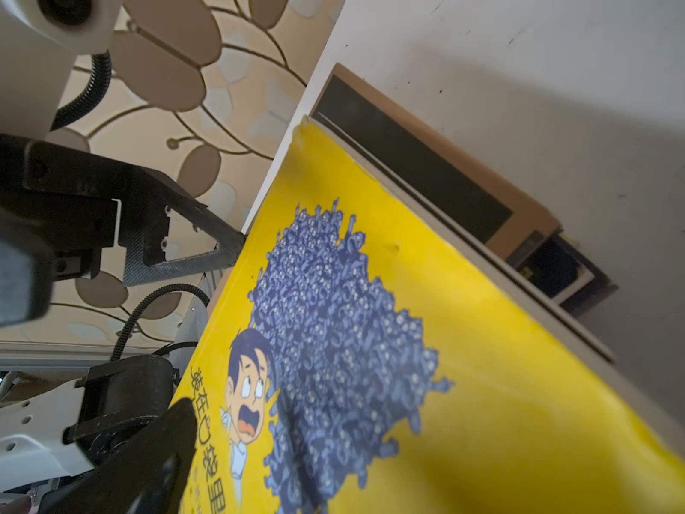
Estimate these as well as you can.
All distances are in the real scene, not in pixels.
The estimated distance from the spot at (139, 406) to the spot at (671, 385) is 36.5 cm.
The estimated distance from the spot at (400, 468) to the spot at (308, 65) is 55.2 cm.
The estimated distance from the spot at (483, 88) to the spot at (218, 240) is 20.2 cm.
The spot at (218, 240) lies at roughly 17.7 cm from the camera.
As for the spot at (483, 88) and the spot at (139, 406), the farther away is the spot at (139, 406).
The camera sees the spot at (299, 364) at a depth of 11.7 cm.
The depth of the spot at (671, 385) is 11.5 cm.
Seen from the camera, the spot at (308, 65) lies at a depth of 49.0 cm.
